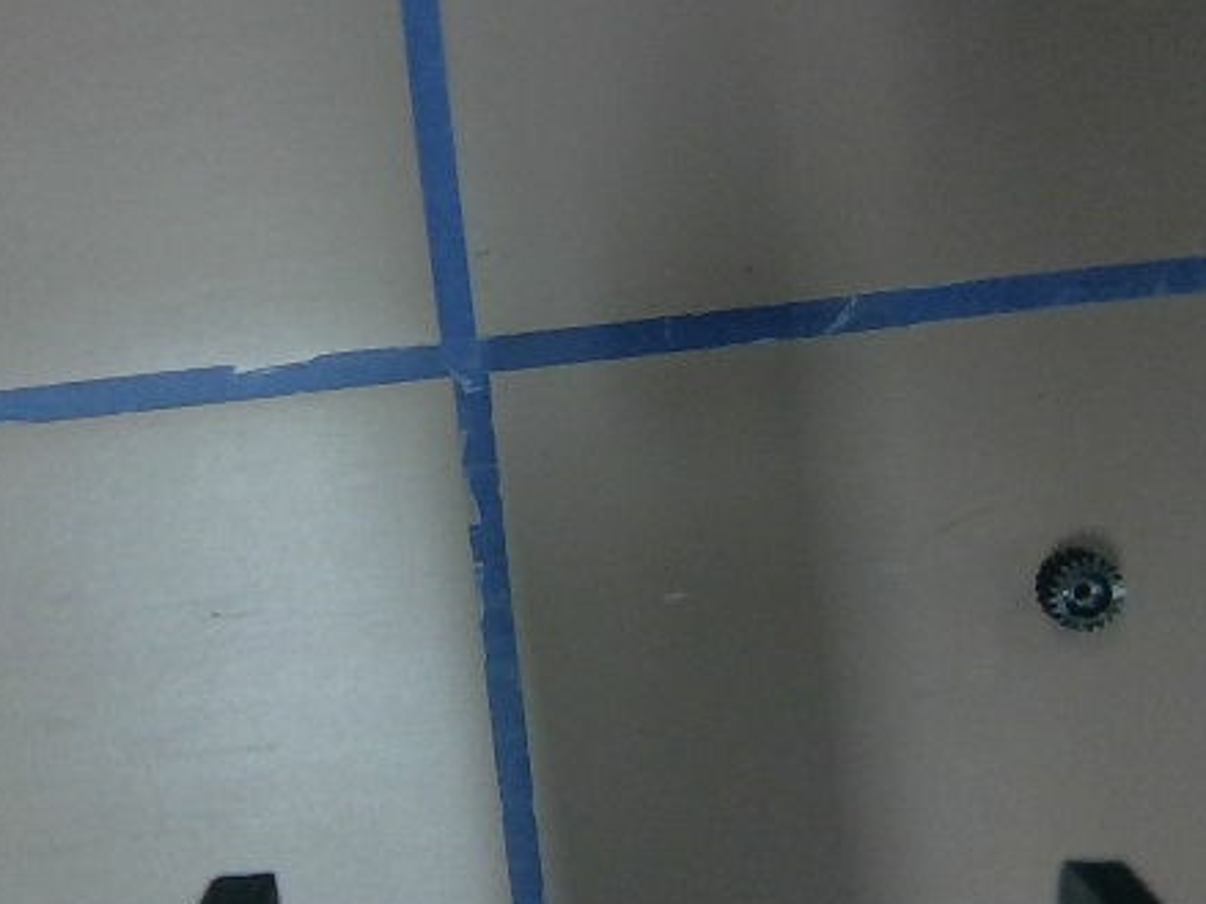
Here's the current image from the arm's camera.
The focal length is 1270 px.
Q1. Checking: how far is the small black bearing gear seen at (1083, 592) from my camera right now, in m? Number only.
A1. 0.361

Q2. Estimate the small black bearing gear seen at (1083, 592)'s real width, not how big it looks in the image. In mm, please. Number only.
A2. 25

